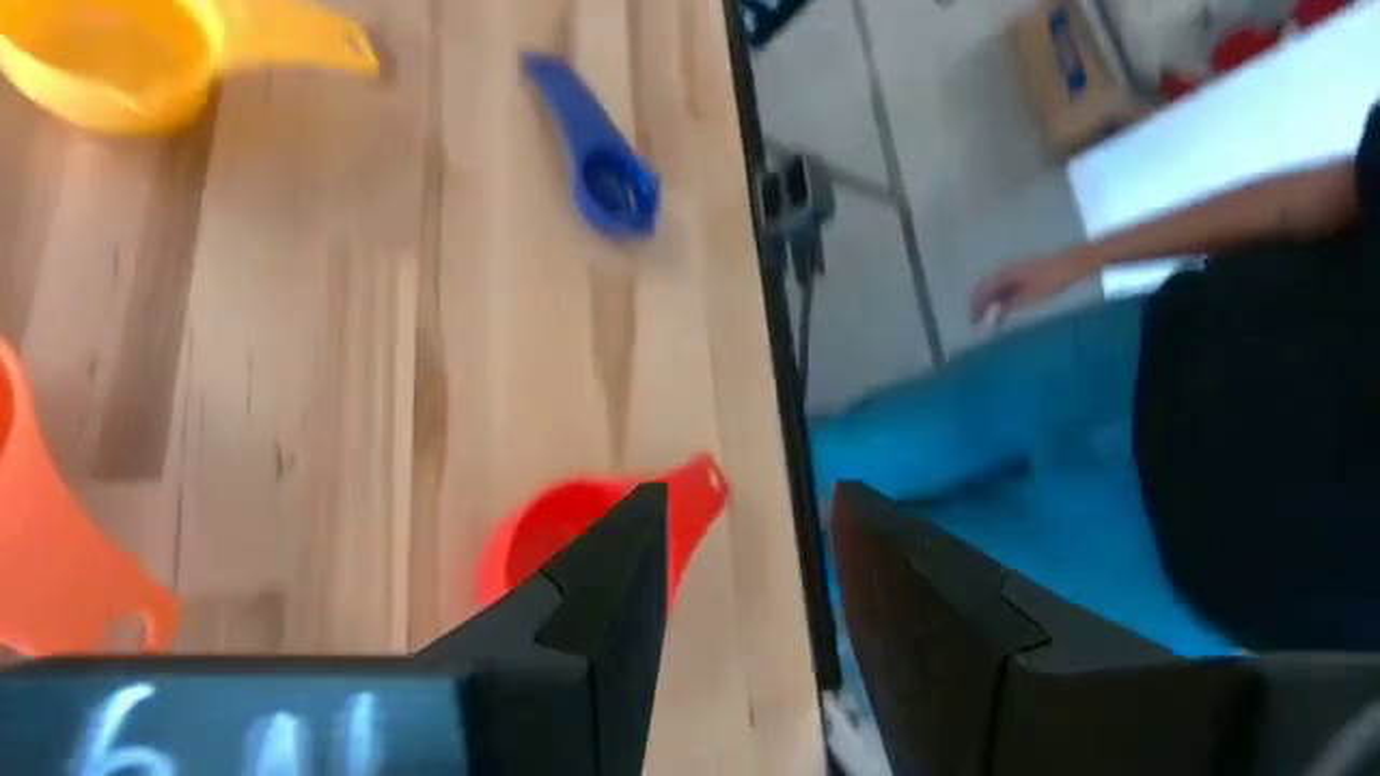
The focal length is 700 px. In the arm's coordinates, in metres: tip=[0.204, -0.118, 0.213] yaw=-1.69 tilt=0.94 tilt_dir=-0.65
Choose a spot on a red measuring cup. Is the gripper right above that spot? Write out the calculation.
Red measuring cup: pixel (557, 516)
Spot straight below the gripper: (396, 633)
Gap right in the image ≈ 0.057 m
Gap up in the image ≈ 0.053 m
Image right, in the arm's axes = (cos(yaw), sin(yaw)) = (cos(-1.69), sin(-1.69)) = (-0.119, -0.993)
Image up, in the arm's axes = (-sin(yaw), cos(yaw)) = (0.993, -0.119)
Move = gap right × image right + gap up × image up = 0.057 × (-0.119, -0.993) + 0.053 × (0.993, -0.119) = (0.046, -0.063) m
Goal = tip + move = (0.204, -0.118) + (0.046, -0.063) = (0.250, -0.181) m
Length of the move = √(0.046² + (-0.063)²) = 0.078 m
Lined up (within 0.02 m)? 0.078 ≥ 0.02, so no
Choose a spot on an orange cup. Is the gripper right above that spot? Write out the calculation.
Orange cup: pixel (78, 585)
Spot straight below the gripper: (396, 633)
Gap right in the image ≈ -0.100 m
Gap up in the image ≈ 0.004 m
Image right, in the arm's axes = (cos(yaw), sin(yaw)) = (cos(-1.69), sin(-1.69)) = (-0.119, -0.993)
Image up, in the arm's axes = (-sin(yaw), cos(yaw)) = (0.993, -0.119)
Move = gap right × image right + gap up × image up = -0.100 × (-0.119, -0.993) + 0.004 × (0.993, -0.119) = (0.016, 0.099) m
Goal = tip + move = (0.204, -0.118) + (0.016, 0.099) = (0.220, -0.019) m
Length of the move = √(0.016² + 0.099²) = 0.100 m
Lined up (within 0.02 m)? 0.100 ≥ 0.02, so no
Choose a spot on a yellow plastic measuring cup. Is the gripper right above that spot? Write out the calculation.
Yellow plastic measuring cup: pixel (117, 61)
Spot straight below the gripper: (396, 633)
Gap right in the image ≈ -0.149 m
Gap up in the image ≈ 0.214 m
Image right, in the arm's axes = (cos(yaw), sin(yaw)) = (cos(-1.69), sin(-1.69)) = (-0.119, -0.993)
Image up, in the arm's axes = (-sin(yaw), cos(yaw)) = (0.993, -0.119)
Move = gap right × image right + gap up × image up = -0.149 × (-0.119, -0.993) + 0.214 × (0.993, -0.119) = (0.230, 0.122) m
Goal = tip + move = (0.204, -0.118) + (0.230, 0.122) = (0.434, 0.004) m
Length of the move = √(0.230² + 0.122²) = 0.260 m
Lined up (within 0.02 m)? 0.260 ≥ 0.02, so no
